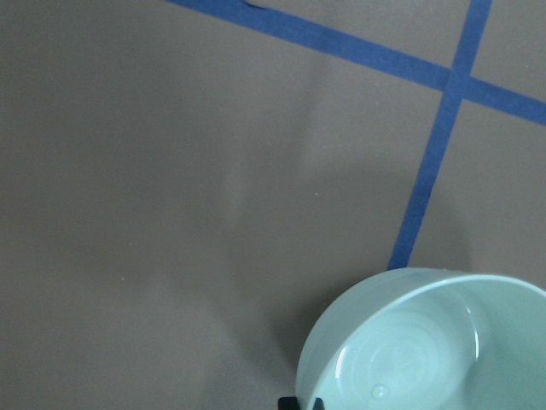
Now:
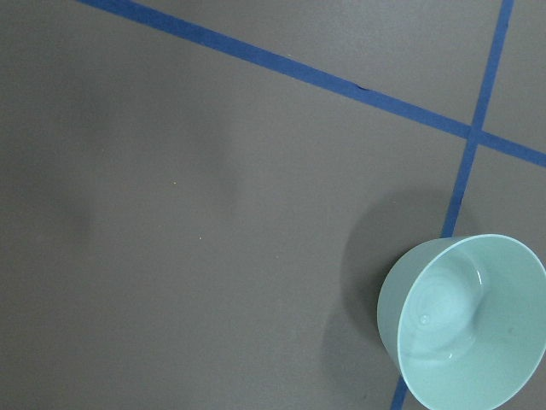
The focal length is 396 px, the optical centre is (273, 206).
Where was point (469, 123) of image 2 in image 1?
[448, 65]
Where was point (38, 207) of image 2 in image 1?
out of view
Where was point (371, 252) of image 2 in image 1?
[281, 271]
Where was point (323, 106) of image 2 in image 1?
[186, 38]
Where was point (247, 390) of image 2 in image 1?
out of view
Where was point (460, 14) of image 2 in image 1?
out of view
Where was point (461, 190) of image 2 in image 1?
[432, 174]
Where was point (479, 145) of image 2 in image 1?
[463, 101]
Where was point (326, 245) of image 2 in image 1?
[205, 262]
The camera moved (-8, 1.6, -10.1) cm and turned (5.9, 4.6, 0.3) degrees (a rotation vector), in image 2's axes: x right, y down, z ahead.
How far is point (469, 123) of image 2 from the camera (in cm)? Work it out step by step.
Same point in image 1: (448, 65)
Lens distortion: small
With the camera's turn undone = (448, 65) rotated by (-5.9, -4.6, -0.3) degrees = (406, 112)
Disparity in x = 406 − 469 = -63 px
Pixels from centre = 406 − 273 = 133 px
Depth = (focal length × move right − pixels from centre × move ahead) ÷ disparity = (396 × (-8) − 133 × (-10.1)) ÷ (-63) = (-3168 − (-1343.3)) ÷ (-63) = -1824.7 ÷ (-63) = 29.0 cm
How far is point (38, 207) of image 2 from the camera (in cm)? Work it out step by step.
Same point in image 1: out of view, so can't triangulate
Depth by eye ≈ 22.3 cm
